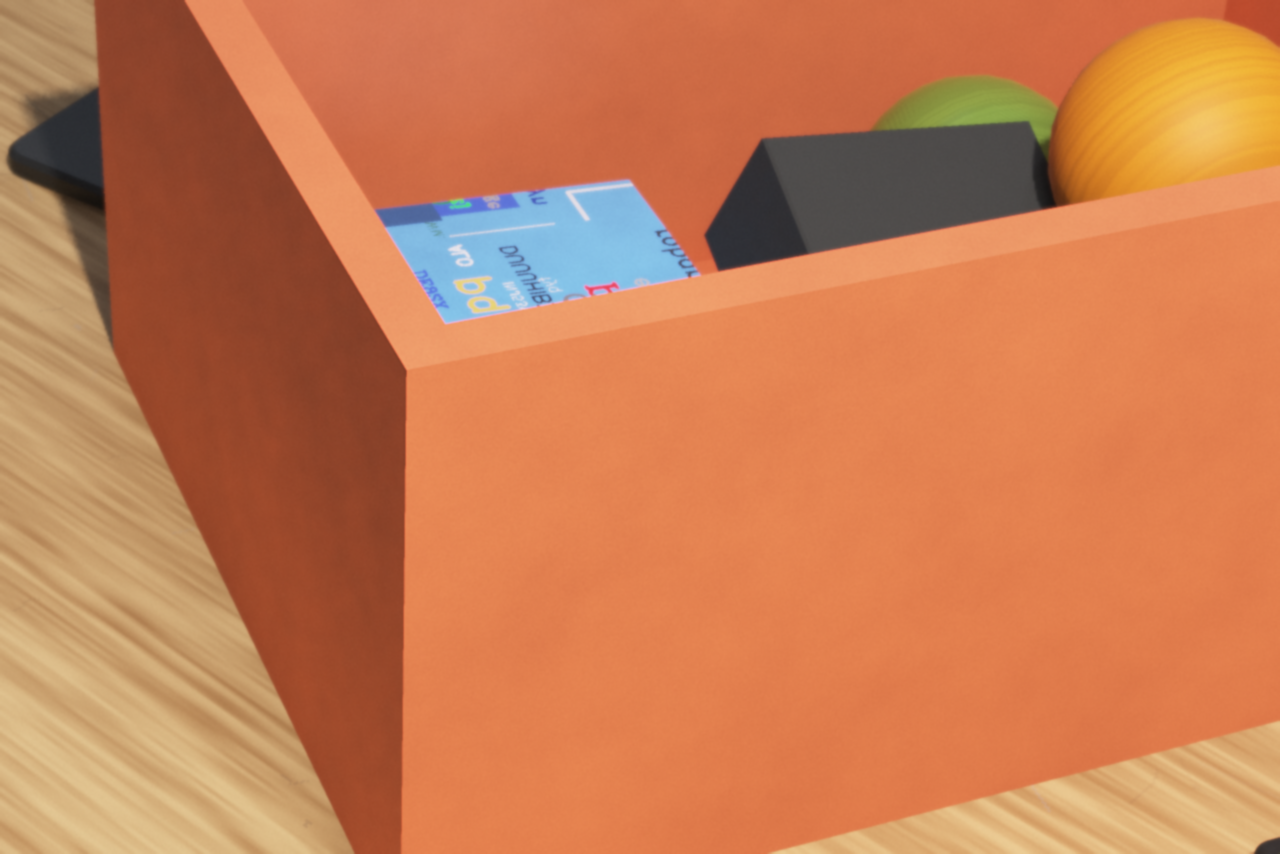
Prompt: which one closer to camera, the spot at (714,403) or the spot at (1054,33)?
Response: The spot at (714,403)

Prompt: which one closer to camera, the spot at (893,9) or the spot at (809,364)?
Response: The spot at (809,364)

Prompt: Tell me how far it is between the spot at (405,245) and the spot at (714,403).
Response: Approximately 8.2 inches

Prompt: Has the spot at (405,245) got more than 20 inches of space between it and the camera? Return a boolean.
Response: True

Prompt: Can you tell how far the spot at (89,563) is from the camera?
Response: Approximately 34.2 inches

